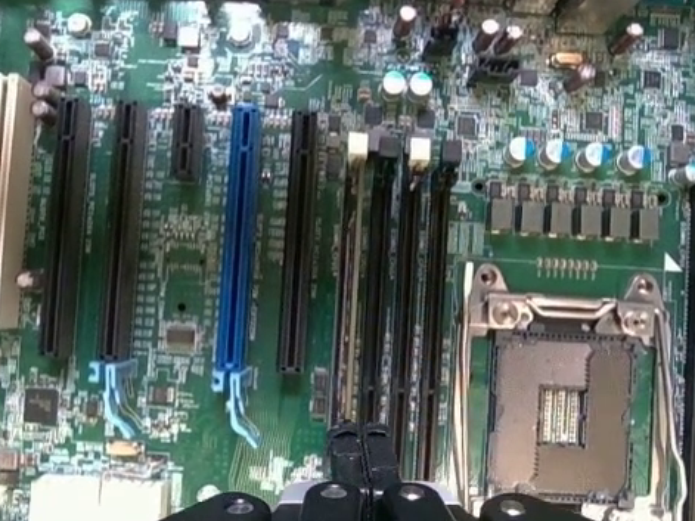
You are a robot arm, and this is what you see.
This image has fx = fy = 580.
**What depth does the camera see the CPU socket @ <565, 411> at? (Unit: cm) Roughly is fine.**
21 centimeters

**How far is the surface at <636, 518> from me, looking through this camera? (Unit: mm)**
203 millimeters

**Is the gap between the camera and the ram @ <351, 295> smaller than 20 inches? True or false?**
True

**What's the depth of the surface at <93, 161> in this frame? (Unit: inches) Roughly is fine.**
8 inches

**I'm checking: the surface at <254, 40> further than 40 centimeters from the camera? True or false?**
False

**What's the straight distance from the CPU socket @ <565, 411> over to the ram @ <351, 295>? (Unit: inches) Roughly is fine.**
3 inches

